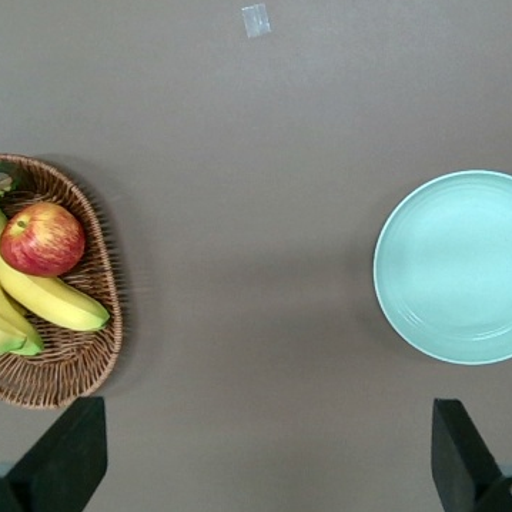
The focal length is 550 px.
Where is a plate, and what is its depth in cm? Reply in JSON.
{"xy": [477, 253], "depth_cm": 56.2}
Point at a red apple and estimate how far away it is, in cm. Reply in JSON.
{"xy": [42, 241], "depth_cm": 52.7}
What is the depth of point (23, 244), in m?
0.525
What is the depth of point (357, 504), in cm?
61.7
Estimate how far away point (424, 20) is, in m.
0.537
